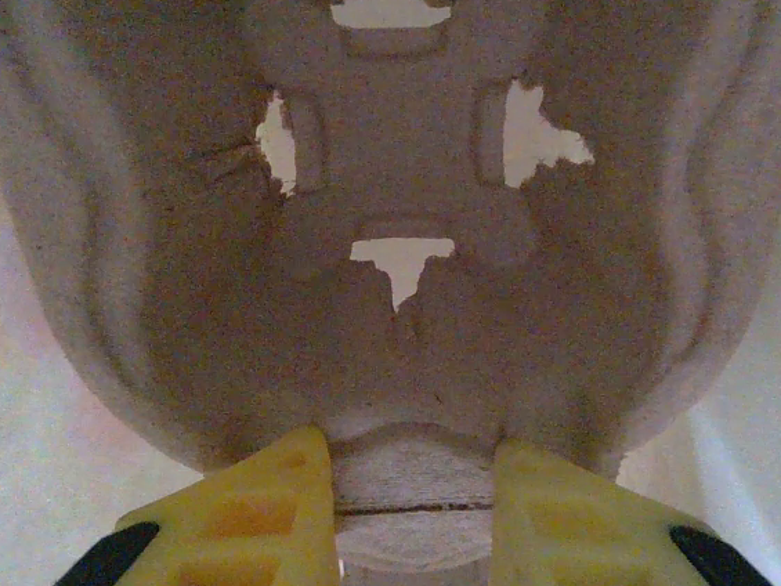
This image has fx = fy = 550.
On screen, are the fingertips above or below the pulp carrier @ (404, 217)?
Below.
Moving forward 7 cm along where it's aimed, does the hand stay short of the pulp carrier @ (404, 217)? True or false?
False.
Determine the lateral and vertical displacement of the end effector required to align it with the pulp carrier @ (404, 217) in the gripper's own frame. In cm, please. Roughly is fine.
0 cm to the left and 3 cm up.
